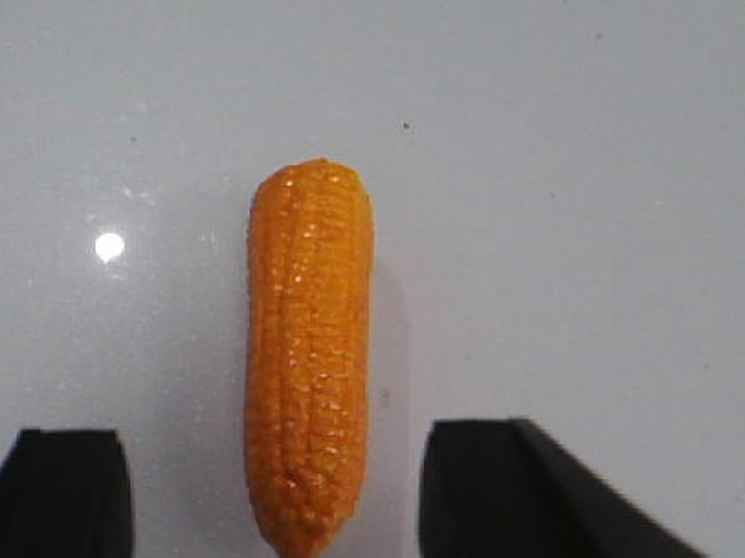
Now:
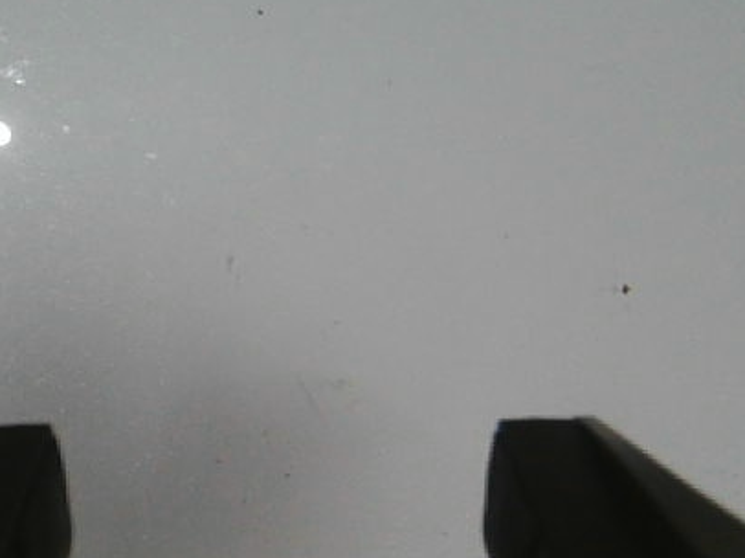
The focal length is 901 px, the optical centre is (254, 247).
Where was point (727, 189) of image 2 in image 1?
out of view
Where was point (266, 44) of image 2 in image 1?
[414, 160]
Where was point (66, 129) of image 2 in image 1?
[204, 253]
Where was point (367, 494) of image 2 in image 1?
out of view
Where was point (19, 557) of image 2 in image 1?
on the gripper
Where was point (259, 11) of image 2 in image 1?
[404, 126]
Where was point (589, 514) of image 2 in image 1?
on the gripper
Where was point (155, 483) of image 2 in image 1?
out of view
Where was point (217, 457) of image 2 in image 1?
out of view
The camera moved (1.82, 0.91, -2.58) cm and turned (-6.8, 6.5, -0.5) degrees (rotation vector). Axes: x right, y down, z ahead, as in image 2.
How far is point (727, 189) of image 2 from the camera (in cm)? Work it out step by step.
In image 1: out of view, so can't triangulate
Estimated depth ≈ 36.2 cm
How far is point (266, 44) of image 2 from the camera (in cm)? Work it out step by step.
In image 1: (414, 160)
Lens distortion: small
Without the rotation = (414, 160) rotated by (6.8, -6.5, 0.5) degrees = (313, 53)
Shift in x = 313 − 266 = 47 px
Pixels from centre = 313 − 254 = 59 px
Depth = (focal length × move right − pixels from centre × move ahead) ÷ shift = (901 × 1.82 − 59 × (-2.58)) ÷ 47 = (1639.82 − (-152.22)) ÷ 47 = 1792.04 ÷ 47 = 38.1 cm
